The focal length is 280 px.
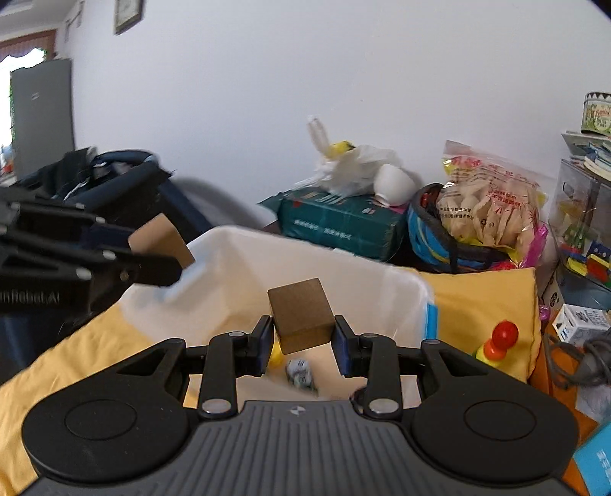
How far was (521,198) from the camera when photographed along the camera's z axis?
400 mm

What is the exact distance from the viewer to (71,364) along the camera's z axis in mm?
274

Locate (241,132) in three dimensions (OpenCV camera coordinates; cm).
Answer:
(-19.2, -38.8, 81.5)

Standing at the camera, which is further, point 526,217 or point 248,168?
point 248,168

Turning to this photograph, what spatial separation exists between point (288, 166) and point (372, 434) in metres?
0.805

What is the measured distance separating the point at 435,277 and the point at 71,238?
0.469 metres

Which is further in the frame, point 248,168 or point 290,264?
point 248,168

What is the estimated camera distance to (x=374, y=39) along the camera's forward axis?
505mm

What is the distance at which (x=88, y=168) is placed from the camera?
0.832 meters

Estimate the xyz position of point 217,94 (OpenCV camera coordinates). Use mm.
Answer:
(-276, -528, 786)

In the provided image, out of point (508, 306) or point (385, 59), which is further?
point (385, 59)

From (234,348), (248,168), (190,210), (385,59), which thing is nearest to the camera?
(234,348)

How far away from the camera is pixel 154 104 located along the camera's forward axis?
0.952 meters

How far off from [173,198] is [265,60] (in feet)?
1.535

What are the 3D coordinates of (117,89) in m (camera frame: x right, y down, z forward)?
(-0.963, -0.869, 1.047)

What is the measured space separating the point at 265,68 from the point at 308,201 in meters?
0.435

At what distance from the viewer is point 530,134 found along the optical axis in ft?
1.397

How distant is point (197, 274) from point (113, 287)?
0.222 m

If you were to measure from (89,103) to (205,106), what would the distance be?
4.082ft

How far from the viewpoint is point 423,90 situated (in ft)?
1.696

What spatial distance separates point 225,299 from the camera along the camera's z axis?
380 millimetres

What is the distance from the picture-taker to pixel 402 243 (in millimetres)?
582

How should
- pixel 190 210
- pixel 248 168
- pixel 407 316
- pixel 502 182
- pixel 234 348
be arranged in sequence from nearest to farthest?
pixel 234 348, pixel 407 316, pixel 502 182, pixel 190 210, pixel 248 168
